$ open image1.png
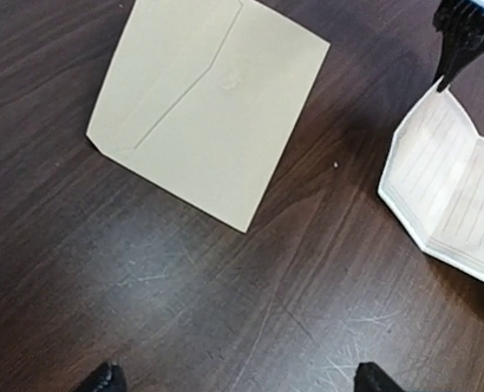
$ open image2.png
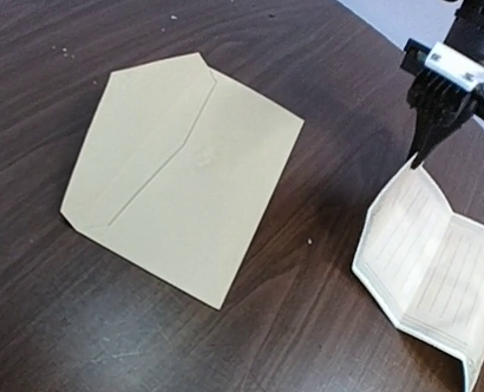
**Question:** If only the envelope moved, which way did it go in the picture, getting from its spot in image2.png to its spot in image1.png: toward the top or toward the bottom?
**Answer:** toward the top

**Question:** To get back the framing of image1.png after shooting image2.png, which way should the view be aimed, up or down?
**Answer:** down

